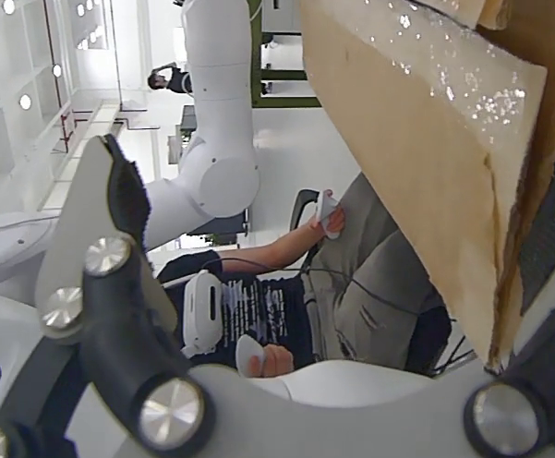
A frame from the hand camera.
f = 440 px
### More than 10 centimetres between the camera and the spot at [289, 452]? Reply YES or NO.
NO

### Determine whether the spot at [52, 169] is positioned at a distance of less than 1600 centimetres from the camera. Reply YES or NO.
YES

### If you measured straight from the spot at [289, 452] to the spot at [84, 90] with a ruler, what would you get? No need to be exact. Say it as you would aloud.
Seven hundred ninety-two centimetres

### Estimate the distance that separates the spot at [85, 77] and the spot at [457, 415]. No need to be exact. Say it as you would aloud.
Seven hundred ninety-one centimetres

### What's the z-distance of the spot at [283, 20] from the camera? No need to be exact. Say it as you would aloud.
Two hundred two centimetres

